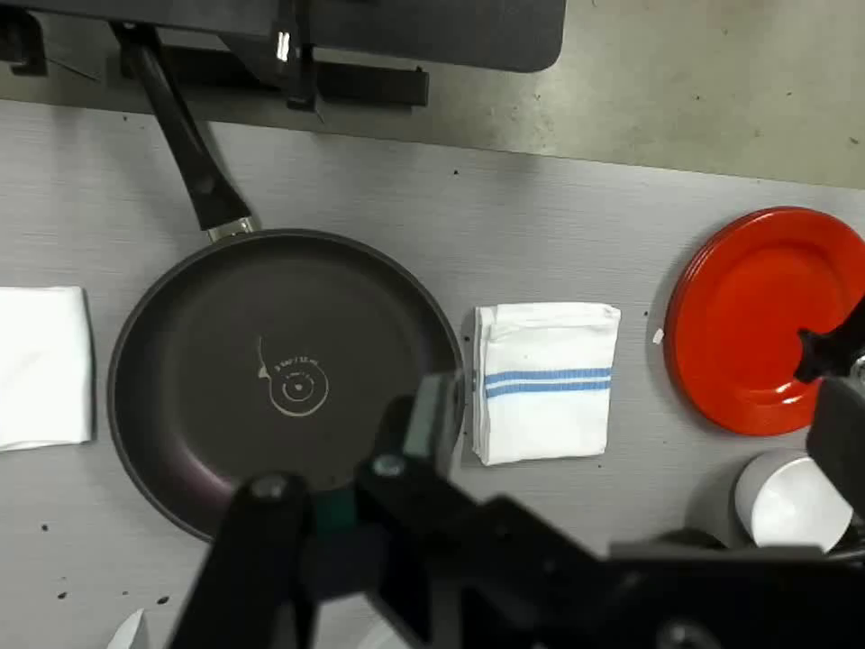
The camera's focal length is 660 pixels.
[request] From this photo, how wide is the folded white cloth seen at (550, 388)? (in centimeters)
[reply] Something like 14.5cm.
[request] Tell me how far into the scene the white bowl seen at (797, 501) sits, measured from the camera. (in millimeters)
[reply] Approximately 749mm.
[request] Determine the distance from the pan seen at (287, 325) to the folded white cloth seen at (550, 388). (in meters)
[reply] About 0.268m.
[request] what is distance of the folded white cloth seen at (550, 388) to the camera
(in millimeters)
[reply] I'd say 684mm.
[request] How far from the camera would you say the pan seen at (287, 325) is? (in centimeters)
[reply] 62.9cm or so.
